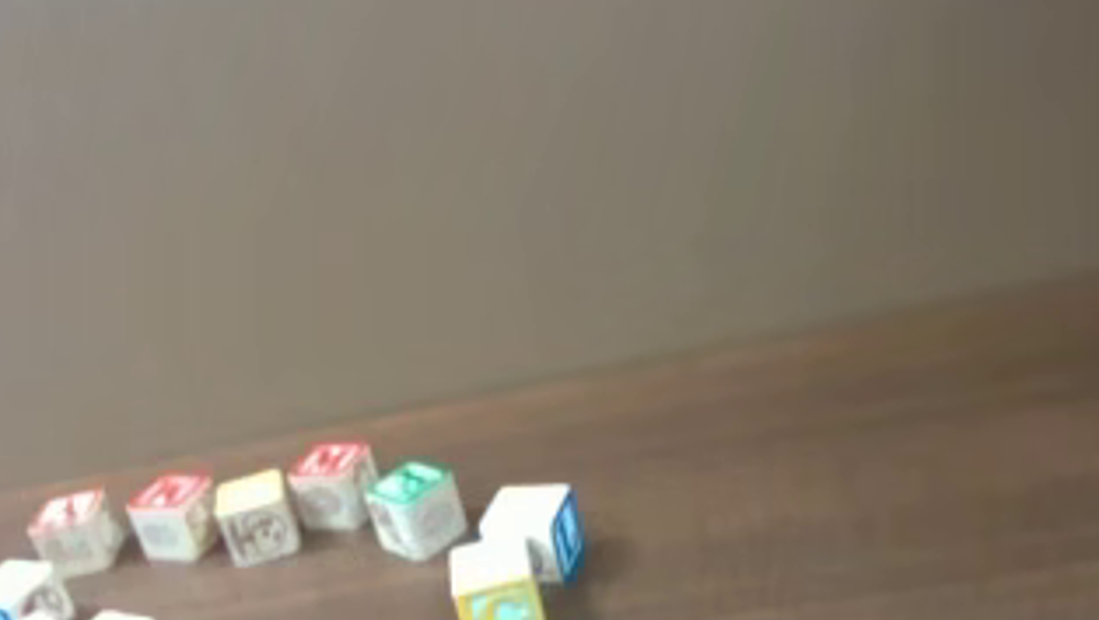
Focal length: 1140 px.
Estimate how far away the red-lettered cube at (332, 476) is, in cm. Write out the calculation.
Actual span ≈ 4.1 cm
Opposite edges: (332, 443), (332, 530)
Span in the image = 530 - 443 = 87 px
Depth = focal length × actual span / span in the image = 1140 × 4.1 / 87 = 53.7 cm
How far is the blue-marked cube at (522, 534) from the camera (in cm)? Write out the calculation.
Actual span ≈ 4.1 cm
Opposite edges: (481, 534), (582, 534)
Span in the image = 582 - 481 = 101 px
Depth = focal length × actual span / span in the image = 1140 × 4.1 / 101 = 46.3 cm
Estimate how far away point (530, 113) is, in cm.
57.2
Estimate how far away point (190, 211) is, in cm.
59.2
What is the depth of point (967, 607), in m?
0.394
